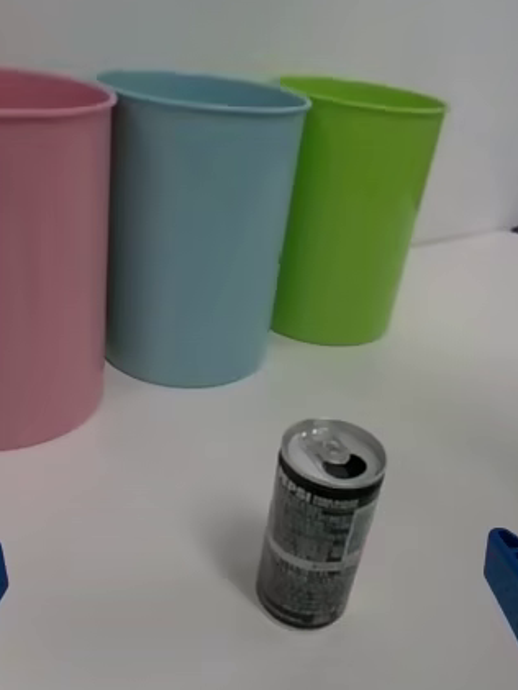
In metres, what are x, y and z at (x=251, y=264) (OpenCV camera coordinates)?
(-0.006, -0.062, 0.502)

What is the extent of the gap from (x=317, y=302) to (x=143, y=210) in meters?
0.209

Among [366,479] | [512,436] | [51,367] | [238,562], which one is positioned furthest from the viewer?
[512,436]

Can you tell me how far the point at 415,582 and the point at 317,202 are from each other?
1.083 feet

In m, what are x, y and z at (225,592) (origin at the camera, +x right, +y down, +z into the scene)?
(-0.019, 0.137, 0.351)

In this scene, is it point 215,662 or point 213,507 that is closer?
point 215,662

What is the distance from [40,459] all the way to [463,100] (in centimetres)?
69.5

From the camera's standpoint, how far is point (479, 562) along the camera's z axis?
0.392 metres

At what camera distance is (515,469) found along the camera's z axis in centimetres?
48.4

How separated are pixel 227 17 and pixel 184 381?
1.075 feet

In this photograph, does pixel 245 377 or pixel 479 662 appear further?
pixel 245 377

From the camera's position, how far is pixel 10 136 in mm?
342

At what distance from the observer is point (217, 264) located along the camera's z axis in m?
0.486

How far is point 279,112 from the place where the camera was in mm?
446

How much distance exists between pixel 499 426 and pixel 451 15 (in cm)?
49.3

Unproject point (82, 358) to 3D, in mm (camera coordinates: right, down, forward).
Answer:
(-124, 9, 451)

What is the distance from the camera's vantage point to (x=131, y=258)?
486mm

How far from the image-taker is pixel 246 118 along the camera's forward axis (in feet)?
1.424

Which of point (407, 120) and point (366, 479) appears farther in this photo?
point (407, 120)

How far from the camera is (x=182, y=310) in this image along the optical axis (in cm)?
50.0

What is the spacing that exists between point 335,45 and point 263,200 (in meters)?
0.289

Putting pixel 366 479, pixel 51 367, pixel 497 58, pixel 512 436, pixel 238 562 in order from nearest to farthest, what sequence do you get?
pixel 366 479 < pixel 238 562 < pixel 51 367 < pixel 512 436 < pixel 497 58

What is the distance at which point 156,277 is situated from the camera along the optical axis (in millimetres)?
488
